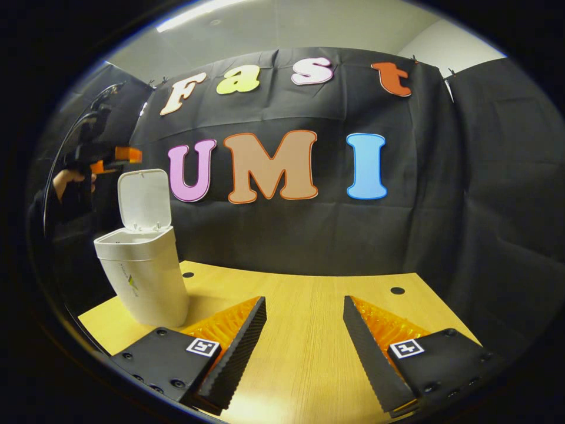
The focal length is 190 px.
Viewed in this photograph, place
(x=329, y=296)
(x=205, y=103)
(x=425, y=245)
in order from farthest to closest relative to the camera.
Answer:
(x=205, y=103), (x=425, y=245), (x=329, y=296)

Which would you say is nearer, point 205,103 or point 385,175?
point 385,175

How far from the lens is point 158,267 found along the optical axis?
35.1 cm

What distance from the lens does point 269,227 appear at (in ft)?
2.403

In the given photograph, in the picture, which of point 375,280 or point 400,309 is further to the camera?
point 375,280

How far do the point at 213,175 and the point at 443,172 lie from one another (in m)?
0.948

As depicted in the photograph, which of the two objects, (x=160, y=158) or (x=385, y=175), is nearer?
(x=385, y=175)

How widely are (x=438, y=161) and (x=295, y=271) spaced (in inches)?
31.09

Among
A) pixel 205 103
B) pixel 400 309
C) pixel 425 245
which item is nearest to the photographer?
pixel 400 309

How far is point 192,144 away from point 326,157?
0.595 m

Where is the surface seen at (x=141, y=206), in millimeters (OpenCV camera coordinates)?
(-413, -31, 453)

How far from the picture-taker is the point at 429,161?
58.8 cm

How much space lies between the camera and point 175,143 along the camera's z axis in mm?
793

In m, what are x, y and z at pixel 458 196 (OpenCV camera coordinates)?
(0.726, -0.102, 0.563)

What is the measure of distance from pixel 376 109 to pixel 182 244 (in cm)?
108.9

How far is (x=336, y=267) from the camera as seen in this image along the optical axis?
70.0 centimetres

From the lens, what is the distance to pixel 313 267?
0.717 metres

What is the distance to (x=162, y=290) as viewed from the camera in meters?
0.345

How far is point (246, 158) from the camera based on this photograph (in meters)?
0.723

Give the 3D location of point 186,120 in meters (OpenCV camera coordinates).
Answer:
(-0.490, -0.526, 0.780)

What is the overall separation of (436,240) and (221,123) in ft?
3.529

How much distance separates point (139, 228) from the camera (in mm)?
455

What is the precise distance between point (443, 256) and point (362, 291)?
0.438m
